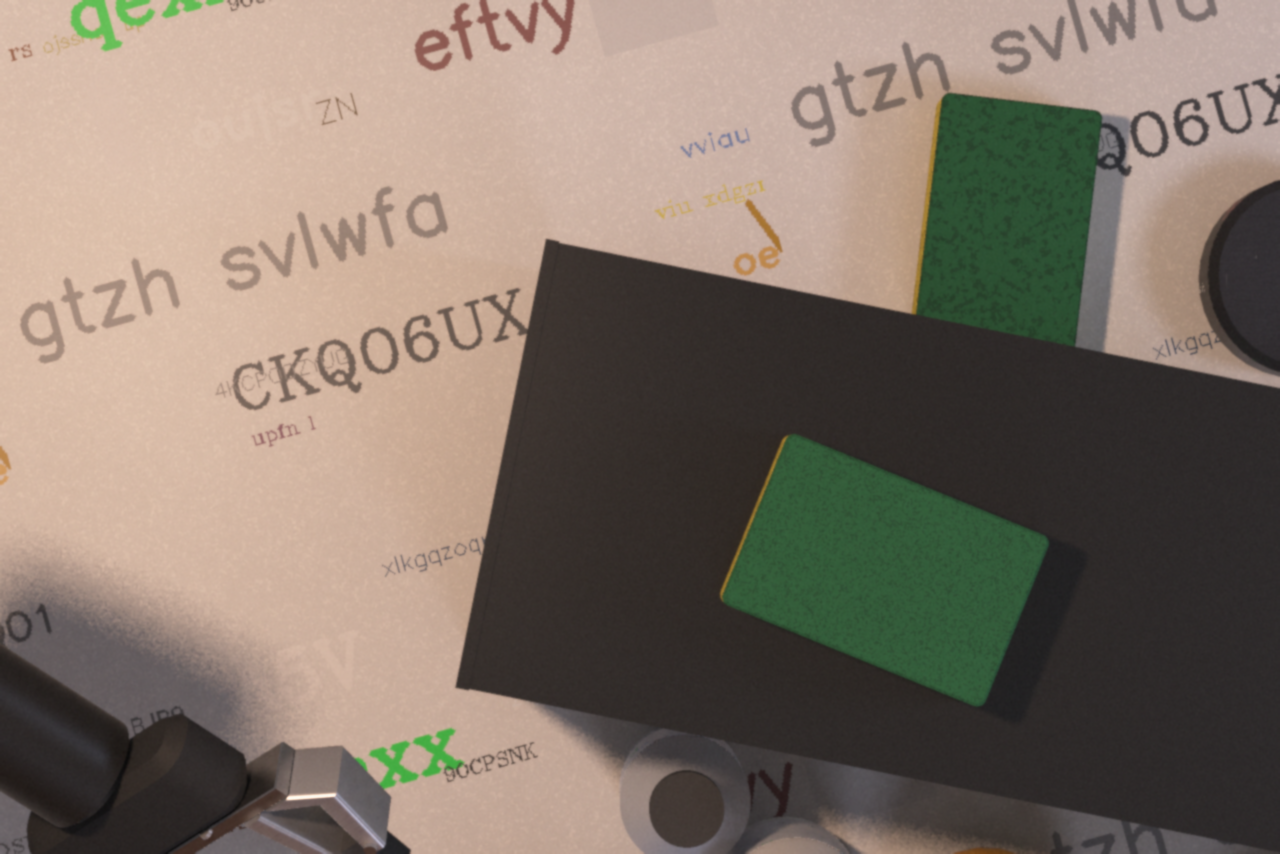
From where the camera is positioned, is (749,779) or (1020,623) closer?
(1020,623)

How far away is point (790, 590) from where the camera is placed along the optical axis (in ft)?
4.62

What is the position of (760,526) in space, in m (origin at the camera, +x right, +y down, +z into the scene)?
(0.044, 0.036, 1.408)

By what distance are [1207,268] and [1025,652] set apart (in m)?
0.27

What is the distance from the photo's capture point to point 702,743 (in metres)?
1.57

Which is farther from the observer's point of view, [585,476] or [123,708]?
[123,708]

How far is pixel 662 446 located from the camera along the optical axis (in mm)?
1441

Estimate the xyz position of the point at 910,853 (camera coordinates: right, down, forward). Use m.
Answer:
(0.116, 0.183, 1.664)

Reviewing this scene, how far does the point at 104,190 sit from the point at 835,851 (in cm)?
42.7

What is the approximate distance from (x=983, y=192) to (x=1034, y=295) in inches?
1.91

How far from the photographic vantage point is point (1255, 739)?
144.0 cm

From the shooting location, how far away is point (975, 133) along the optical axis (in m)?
1.64

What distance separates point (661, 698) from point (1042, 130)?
340 mm

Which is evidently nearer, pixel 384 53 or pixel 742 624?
pixel 742 624

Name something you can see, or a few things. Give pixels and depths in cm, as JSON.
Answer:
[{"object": "bottle", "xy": [683, 794], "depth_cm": 153.7}]

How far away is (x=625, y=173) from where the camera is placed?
1.67 m

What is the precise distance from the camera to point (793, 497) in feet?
4.62

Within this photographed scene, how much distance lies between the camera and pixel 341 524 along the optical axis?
1.67 metres
